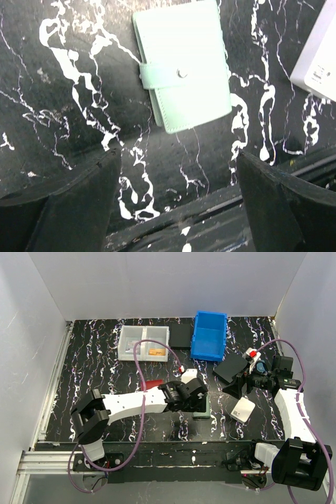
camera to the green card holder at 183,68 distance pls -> 19.5 cm
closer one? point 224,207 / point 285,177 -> Point 285,177
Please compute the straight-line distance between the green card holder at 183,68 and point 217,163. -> 12.2 cm
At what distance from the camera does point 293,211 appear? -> 7.1 cm
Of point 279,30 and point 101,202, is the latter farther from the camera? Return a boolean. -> False
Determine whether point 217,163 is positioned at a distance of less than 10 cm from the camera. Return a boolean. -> False
